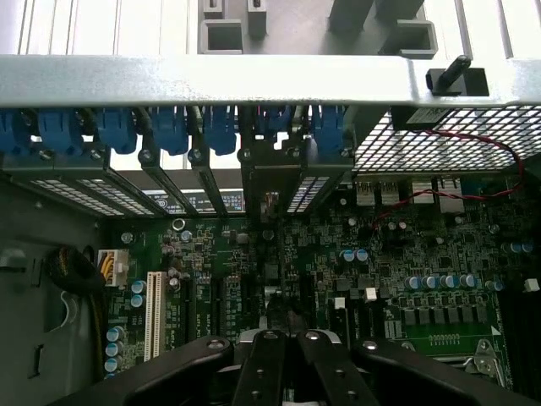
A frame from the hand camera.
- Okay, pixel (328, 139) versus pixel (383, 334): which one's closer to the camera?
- pixel (328, 139)
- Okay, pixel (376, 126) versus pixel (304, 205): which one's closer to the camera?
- pixel (376, 126)
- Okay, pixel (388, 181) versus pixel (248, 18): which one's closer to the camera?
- pixel (388, 181)
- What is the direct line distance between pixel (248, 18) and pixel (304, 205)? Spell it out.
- one hundred seventy-three millimetres
